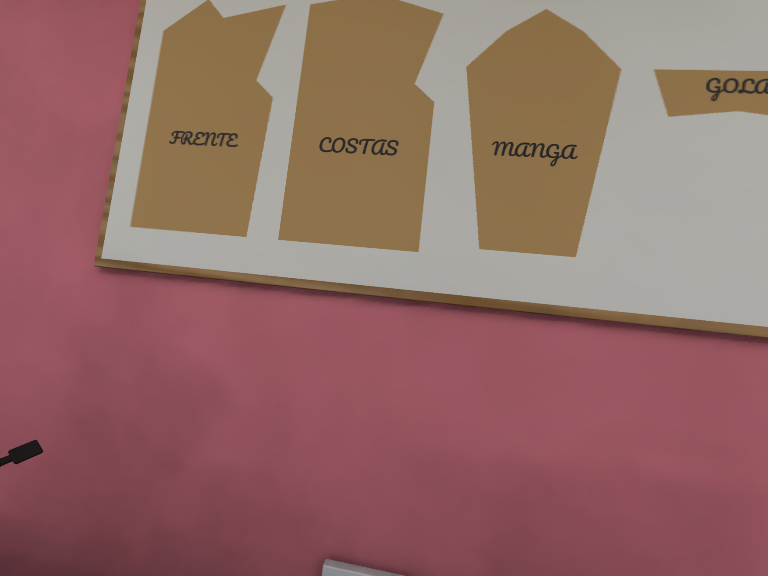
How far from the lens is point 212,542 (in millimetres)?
664

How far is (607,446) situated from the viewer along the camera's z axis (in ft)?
1.943

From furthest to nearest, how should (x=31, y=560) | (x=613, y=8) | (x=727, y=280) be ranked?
(x=31, y=560), (x=613, y=8), (x=727, y=280)

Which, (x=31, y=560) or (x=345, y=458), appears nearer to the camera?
(x=345, y=458)

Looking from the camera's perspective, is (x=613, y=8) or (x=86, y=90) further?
(x=86, y=90)

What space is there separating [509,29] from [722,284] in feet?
2.115

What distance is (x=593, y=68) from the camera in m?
0.634

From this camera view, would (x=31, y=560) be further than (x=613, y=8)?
Yes

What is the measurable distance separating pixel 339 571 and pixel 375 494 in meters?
0.152

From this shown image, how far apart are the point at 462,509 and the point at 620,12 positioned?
103.4 centimetres

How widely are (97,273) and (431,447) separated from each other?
85.5 cm

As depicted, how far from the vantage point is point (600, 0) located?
644mm

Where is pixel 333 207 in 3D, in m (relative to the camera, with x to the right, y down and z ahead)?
(-0.107, -0.171, 0.674)

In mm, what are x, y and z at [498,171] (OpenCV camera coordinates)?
(231, -235, 639)

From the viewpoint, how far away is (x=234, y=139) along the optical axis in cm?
71.4

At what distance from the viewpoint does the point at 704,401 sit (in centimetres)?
58.0

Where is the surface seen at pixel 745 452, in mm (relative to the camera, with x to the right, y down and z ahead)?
(645, 294, 566)

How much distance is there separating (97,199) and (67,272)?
0.188m

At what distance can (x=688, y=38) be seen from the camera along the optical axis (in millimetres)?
618

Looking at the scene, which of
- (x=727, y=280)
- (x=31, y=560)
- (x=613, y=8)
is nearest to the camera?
(x=727, y=280)

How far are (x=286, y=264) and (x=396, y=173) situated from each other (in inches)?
11.87

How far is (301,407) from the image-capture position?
2.182 ft

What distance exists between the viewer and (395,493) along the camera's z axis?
629 mm
